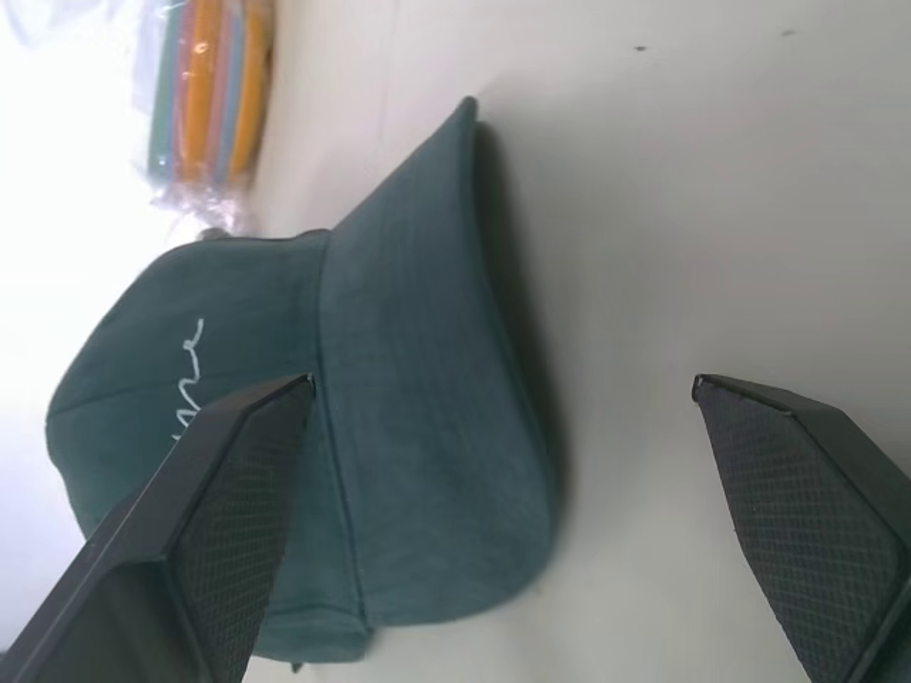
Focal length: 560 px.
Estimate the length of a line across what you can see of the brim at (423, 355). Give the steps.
True size ~ 13.0 cm
Opposite edges: (388, 179), (474, 612)
Size in pixels = sqrt((474 - 388)**2 + (612 - 179)**2) = 441 px
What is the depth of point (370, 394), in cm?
16.1
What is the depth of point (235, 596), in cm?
6.7
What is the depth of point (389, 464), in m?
0.160
